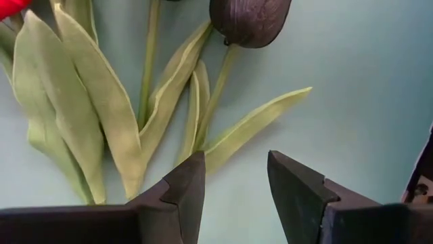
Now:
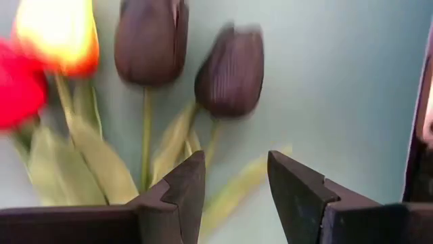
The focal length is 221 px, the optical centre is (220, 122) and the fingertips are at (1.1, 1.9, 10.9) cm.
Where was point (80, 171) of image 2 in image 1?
[72, 82]
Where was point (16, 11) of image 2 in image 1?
out of view
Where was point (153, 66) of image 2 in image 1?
out of view
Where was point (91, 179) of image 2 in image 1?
[84, 95]
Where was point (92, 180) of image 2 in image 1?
[85, 97]
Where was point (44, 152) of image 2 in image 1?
[29, 54]
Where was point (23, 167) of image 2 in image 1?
[7, 81]
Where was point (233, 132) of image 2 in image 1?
[248, 62]
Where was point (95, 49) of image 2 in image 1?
out of view
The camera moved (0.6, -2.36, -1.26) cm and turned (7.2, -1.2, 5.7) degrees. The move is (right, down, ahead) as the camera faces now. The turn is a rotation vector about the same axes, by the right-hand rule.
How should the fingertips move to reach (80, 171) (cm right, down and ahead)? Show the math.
In image 1: (72, 82)
Lens distortion: small
Corrected for the turn = (72, 82) rotated by (-7.2, 1.2, -5.7) degrees = (78, 125)
Disparity in y = 125 - 171 = -46 px
Pixels from centre = 125 - 122 = 3 px
Depth = (focal length * move down - pixels from centre * move ahead) / disparity = (221 * (-2.36) - 3 * (-1.26)) / (-46) = (-521.56 - (-3.78)) / (-46) = -517.78 / (-46) = 11.3 cm
Right of the camera ~ -7.3 cm
Down from the camera ~ 2.6 cm
From the fingertips = (right, down, depth) - fingertips = (-7.3, 2.6, 11.3) - (1.1, 1.9, 10.9) = (-8.4, 0.7, 0.4) cm
Between the fingers? no
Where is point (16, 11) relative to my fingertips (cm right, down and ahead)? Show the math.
In image 1: out of view, so can't triangulate
Estimated depth ~ 10.4 cm
Right of the camera = (x - centre x) * depth / focal length = (16 - 220) * 10.4 / 221 = -9.6 cm
Down from the camera = (y - centre y) * depth / focal length = (11 - 122) * 10.4 / 221 = -5.2 cm
From the fingertips = (right, down, depth) - fingertips = (-9.6, -5.2, 10.4) - (1.1, 1.9, 10.9) = (-10.7, -7.1, -0.5) cm
Between the fingers? no
